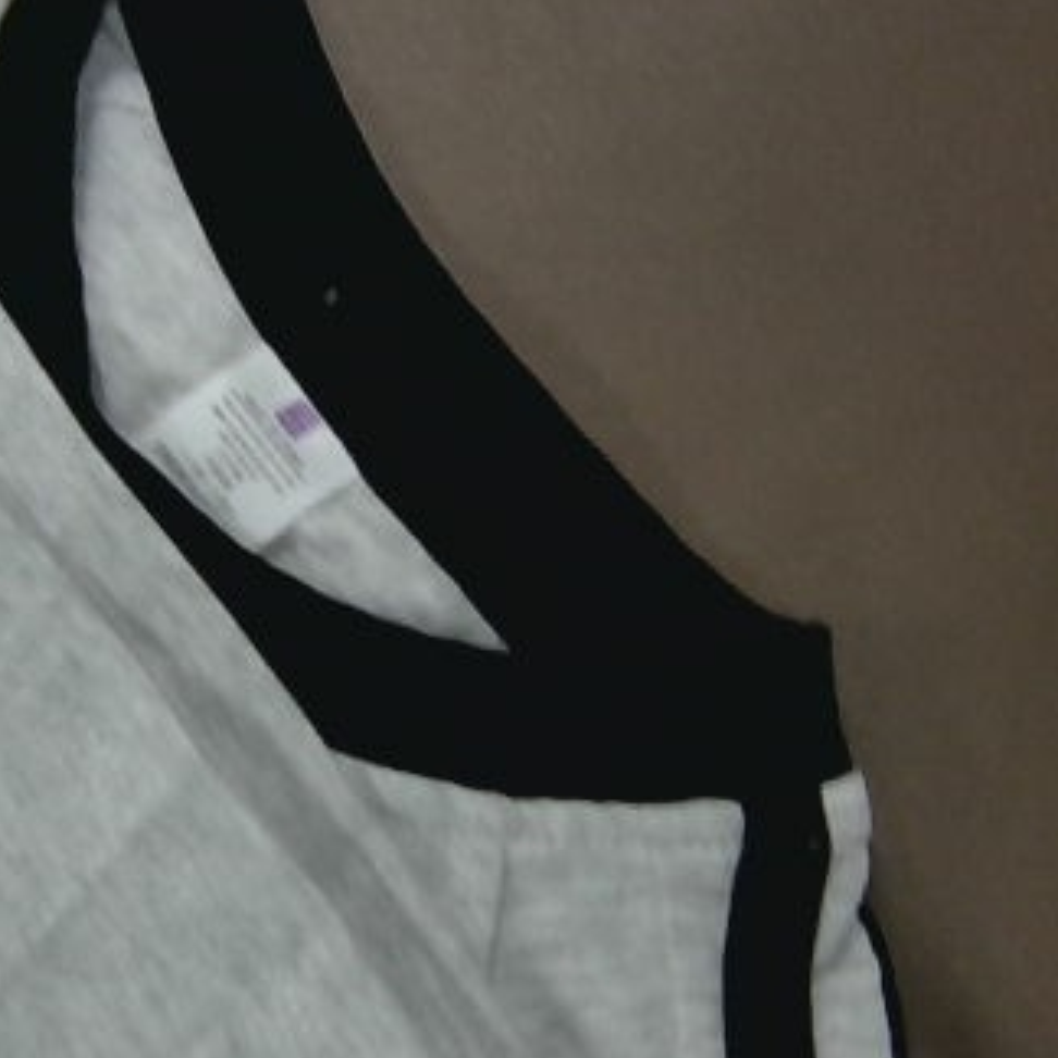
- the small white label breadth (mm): 23
